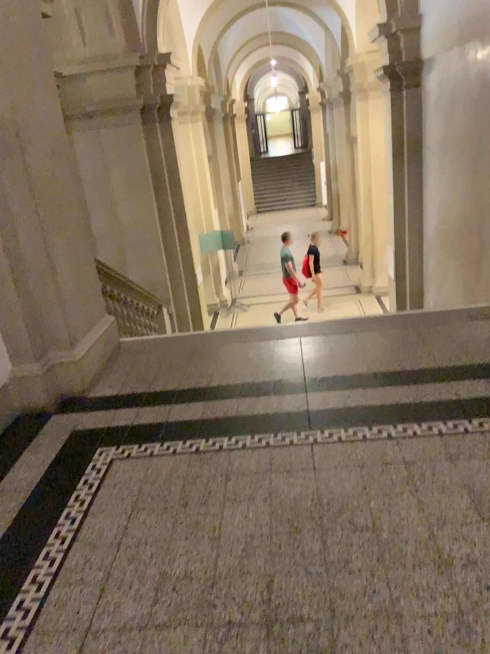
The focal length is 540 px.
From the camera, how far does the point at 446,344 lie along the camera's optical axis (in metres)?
3.56

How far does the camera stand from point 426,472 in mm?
2348

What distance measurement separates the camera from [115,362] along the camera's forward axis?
394 centimetres

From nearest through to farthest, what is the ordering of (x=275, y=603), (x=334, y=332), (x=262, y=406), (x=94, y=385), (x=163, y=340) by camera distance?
1. (x=275, y=603)
2. (x=262, y=406)
3. (x=94, y=385)
4. (x=334, y=332)
5. (x=163, y=340)

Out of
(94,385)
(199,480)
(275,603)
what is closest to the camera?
(275,603)

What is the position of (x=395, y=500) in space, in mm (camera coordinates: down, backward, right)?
(734, -2209, 616)

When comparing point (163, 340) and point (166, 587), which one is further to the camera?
point (163, 340)

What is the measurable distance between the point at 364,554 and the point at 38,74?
3252mm

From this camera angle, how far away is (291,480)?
242 cm

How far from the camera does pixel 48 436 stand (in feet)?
10.0

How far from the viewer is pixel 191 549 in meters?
2.08

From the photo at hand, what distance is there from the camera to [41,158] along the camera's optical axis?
3328 mm

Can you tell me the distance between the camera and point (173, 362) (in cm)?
386

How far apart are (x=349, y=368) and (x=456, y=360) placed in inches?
25.5

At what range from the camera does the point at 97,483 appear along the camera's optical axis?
259cm

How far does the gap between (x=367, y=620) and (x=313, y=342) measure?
91.3 inches

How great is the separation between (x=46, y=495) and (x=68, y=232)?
67.0 inches

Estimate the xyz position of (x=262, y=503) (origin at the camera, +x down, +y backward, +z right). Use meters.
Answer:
(0.77, -2.30, 0.08)

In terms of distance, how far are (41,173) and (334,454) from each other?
2.38 m

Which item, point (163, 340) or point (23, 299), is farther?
point (163, 340)

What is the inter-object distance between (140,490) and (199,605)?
2.45ft

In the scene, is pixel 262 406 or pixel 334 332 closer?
pixel 262 406

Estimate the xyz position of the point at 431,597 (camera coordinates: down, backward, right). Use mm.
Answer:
(897, -1756, 605)
